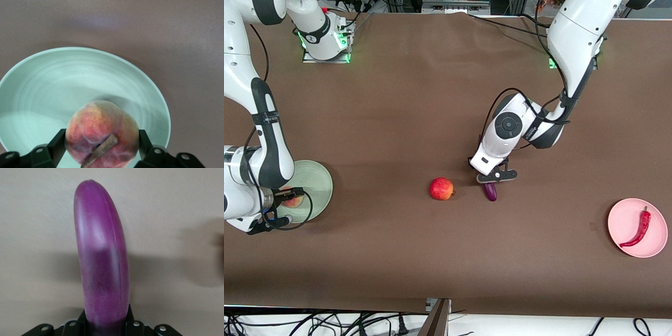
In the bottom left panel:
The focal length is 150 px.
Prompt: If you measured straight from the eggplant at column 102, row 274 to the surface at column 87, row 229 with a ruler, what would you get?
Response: 2.8 centimetres.

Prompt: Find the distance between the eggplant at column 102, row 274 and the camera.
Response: 9.1 centimetres.

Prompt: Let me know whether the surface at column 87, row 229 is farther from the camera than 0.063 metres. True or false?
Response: True.

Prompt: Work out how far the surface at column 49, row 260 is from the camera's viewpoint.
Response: 15.4 centimetres.

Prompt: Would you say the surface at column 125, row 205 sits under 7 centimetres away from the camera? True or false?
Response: False.

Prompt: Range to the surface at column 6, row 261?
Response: 15.2 centimetres.

